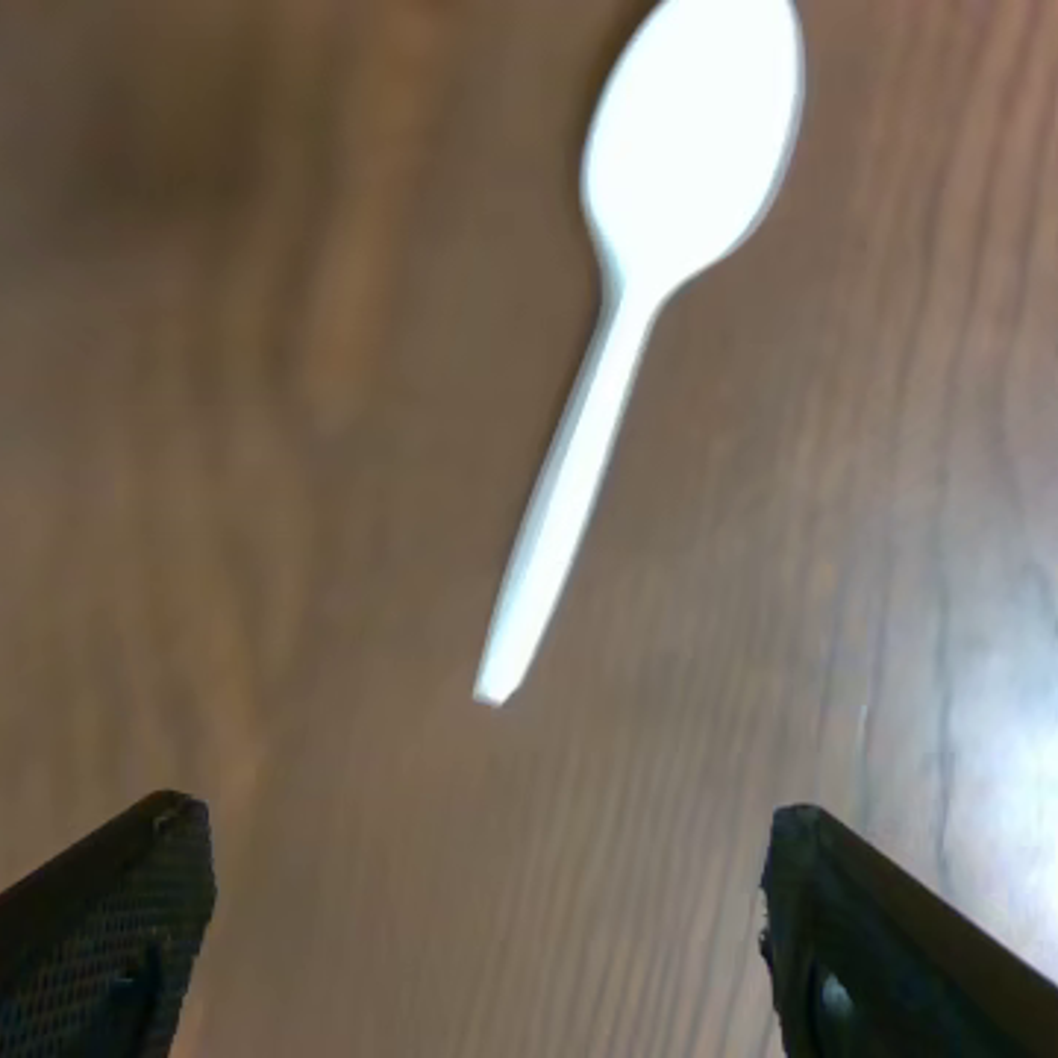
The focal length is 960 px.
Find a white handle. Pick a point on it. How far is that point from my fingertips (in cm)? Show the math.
Where the fingertips would meet: pixel (480, 875), depth ≈ 9.5 cm
White handle: pixel (598, 401), depth ≈ 22.5 cm
Forward = object depth − fingertip depth = 22.5 − 9.5 = 13.0 cm
Right of the fingertips ≈ 2.7 cm
Down from the fingertips ≈ -6.4 cm
Straight-line distance = √(forward² + right² + down²) = √(13.0² + 2.7² + (-6.4)²) = 14.7 cm
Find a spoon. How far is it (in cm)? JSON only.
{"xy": [703, 98], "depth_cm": 20.8}
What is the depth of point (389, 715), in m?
0.25
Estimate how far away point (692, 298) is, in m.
0.22
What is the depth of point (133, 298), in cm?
24.3
